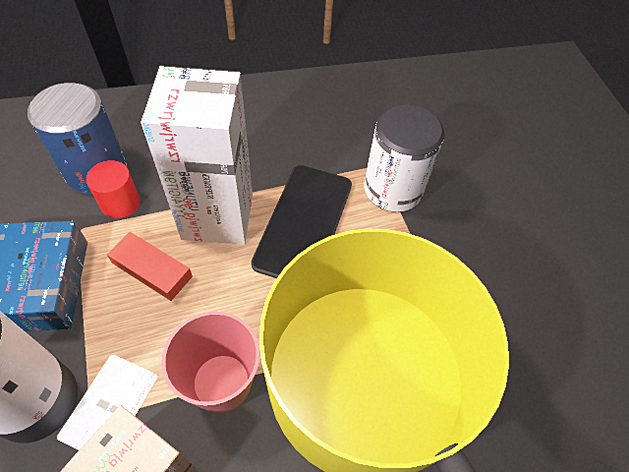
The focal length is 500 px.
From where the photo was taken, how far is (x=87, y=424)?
1.519 feet

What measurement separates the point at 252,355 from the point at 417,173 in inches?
10.25

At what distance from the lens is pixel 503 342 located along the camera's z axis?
402mm

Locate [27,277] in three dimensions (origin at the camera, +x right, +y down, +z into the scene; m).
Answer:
(-0.281, 0.041, 0.492)

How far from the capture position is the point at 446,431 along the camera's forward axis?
47.0 centimetres

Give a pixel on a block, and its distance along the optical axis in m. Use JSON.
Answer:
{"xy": [150, 265], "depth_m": 0.533}

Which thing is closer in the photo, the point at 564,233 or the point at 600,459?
the point at 600,459

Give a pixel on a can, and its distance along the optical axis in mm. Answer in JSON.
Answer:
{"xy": [74, 131], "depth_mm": 519}

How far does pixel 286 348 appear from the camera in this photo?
0.506m

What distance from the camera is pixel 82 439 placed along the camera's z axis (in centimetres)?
45.6

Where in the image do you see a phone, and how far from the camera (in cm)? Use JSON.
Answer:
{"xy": [301, 217], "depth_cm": 58.8}

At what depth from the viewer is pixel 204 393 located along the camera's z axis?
18.86 inches

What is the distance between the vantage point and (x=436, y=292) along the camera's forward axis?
49.3 centimetres

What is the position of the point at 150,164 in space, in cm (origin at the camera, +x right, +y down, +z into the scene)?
(-20.6, -9.0, 63.3)

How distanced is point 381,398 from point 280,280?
163 mm

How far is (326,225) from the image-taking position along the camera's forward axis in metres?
0.583

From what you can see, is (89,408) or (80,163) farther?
(80,163)

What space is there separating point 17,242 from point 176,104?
23.5 centimetres

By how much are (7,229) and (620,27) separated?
250.9cm

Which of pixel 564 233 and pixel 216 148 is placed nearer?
pixel 216 148
